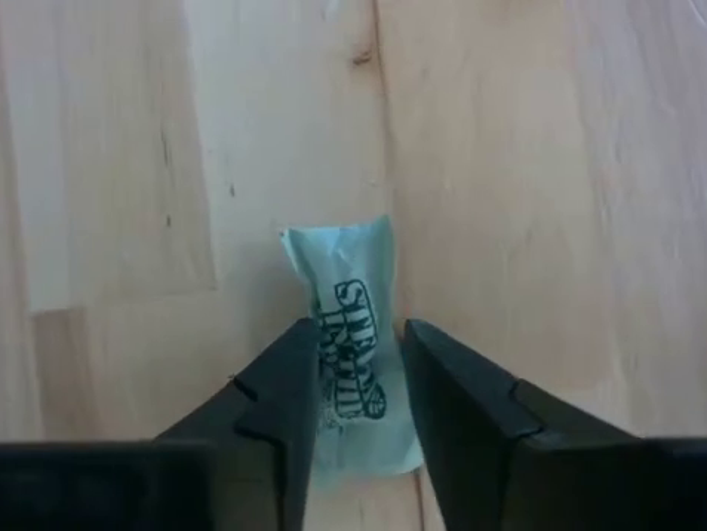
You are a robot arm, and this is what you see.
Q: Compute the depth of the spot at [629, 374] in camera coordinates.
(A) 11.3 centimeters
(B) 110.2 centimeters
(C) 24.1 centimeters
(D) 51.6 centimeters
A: (A)
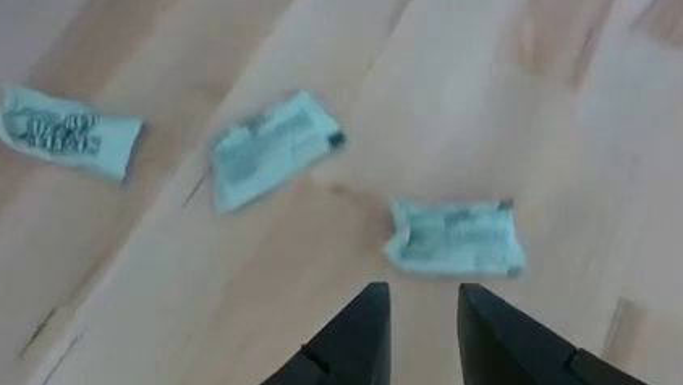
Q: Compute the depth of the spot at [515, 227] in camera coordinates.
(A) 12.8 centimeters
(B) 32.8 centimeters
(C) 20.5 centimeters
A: (C)
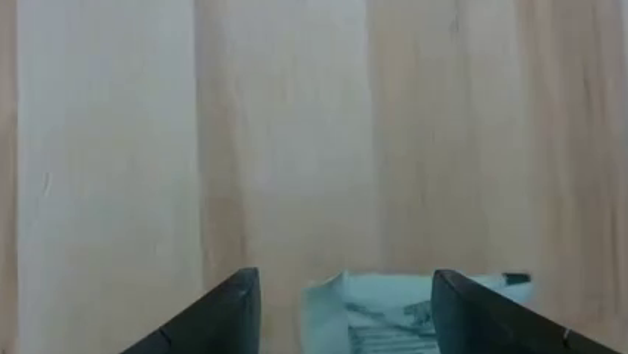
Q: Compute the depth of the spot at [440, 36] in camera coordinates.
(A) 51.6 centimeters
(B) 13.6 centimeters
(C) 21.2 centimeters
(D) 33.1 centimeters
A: (B)
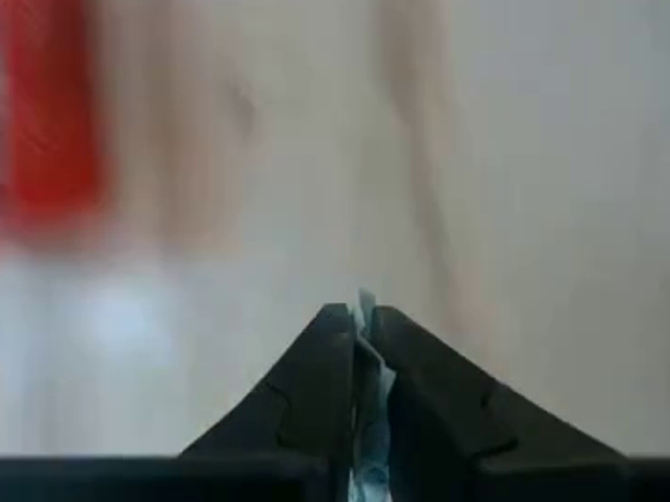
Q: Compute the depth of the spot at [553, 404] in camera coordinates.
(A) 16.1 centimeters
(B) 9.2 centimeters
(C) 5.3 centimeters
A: (A)
